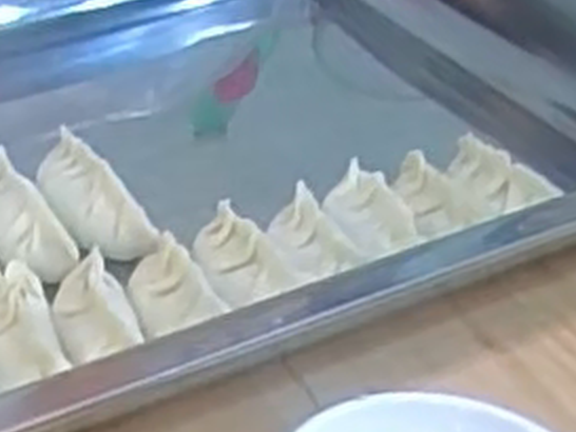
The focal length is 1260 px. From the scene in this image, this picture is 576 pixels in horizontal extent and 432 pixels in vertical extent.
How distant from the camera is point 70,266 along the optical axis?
388 millimetres

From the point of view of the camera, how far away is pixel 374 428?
330 mm

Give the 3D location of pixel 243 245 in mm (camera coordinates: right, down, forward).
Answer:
(-14, 9, 392)

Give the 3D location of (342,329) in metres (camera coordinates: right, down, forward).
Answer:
(0.016, 0.034, 0.388)

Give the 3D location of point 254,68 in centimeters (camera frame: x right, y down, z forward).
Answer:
(-2.0, -8.6, 73.0)

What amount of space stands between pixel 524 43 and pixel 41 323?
0.813ft

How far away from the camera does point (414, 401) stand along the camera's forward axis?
33.8cm

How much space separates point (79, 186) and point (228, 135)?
0.349 metres

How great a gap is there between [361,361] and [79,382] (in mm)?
109

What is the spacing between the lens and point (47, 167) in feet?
1.395

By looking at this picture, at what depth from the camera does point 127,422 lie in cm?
34.8

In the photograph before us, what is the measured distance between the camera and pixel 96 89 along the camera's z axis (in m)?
0.596

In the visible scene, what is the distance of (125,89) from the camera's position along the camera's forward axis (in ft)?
1.997

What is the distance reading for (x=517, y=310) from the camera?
0.409 meters

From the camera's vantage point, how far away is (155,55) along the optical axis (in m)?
0.601

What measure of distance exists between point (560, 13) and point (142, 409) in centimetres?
24.8
